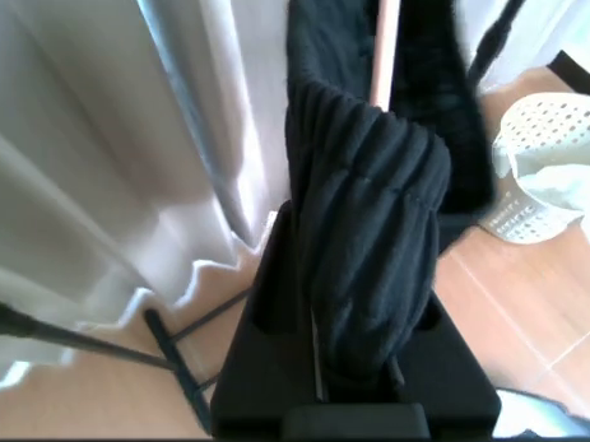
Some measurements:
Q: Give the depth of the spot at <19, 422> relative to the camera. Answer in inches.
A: Looks like 45.9 in.
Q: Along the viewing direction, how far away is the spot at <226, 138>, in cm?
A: Its depth is about 77.1 cm.
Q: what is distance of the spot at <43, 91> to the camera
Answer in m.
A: 0.526 m.
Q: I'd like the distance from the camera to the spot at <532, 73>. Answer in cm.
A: Estimated at 162.2 cm.
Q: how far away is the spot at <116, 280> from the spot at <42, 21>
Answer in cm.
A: The distance is about 77.9 cm.
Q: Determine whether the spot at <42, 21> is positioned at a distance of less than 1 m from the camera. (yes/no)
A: Yes.
